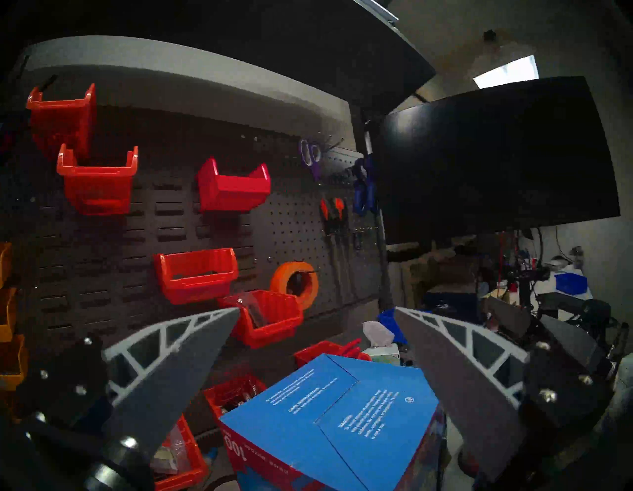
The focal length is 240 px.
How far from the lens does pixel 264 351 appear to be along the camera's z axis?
0.536 metres

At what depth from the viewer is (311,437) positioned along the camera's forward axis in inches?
7.30

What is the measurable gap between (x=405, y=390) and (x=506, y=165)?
56.2cm

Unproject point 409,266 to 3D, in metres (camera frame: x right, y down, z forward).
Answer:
(0.447, 0.097, 1.125)

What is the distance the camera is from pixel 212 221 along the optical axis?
1.630 ft

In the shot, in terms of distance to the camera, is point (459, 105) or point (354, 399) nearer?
point (354, 399)

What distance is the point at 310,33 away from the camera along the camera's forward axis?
49.1 centimetres

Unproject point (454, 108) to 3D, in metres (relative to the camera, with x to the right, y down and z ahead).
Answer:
(0.351, -0.348, 0.550)

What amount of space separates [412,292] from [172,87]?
1.202 m

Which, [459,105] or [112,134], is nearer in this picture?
[112,134]

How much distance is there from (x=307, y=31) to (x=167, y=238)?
1.808ft

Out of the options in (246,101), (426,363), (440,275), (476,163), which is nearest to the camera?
(426,363)

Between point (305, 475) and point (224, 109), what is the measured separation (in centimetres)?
79.2

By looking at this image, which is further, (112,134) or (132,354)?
(112,134)

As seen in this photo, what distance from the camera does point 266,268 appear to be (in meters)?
0.564

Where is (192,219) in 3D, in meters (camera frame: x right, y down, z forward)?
(-0.249, -0.054, 0.472)

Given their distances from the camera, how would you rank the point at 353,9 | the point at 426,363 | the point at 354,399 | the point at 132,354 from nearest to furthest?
the point at 132,354 → the point at 426,363 → the point at 354,399 → the point at 353,9

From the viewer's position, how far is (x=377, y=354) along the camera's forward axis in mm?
687

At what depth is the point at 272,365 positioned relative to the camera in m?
0.532

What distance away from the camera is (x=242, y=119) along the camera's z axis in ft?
2.233

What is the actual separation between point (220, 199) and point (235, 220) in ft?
0.389

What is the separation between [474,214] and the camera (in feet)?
1.826

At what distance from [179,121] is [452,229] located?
686 mm
